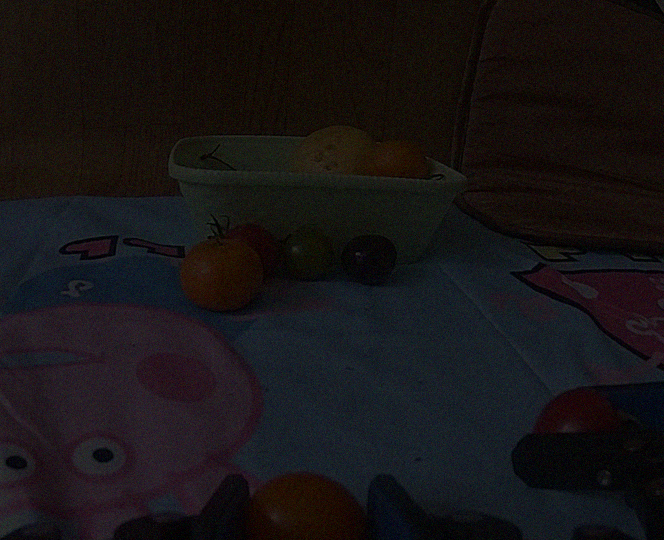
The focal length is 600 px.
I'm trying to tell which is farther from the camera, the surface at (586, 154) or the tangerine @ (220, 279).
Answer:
the surface at (586, 154)
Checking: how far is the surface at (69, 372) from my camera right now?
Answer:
8.5 inches
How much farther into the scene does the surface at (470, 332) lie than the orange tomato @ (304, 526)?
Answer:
5.7 inches
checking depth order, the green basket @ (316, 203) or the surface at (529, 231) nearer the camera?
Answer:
the green basket @ (316, 203)
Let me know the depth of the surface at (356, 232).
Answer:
12.9 inches
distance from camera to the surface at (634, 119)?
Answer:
21.4 inches
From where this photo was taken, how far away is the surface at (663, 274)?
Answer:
15.4 inches
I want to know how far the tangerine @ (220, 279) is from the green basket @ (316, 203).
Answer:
3.0 inches
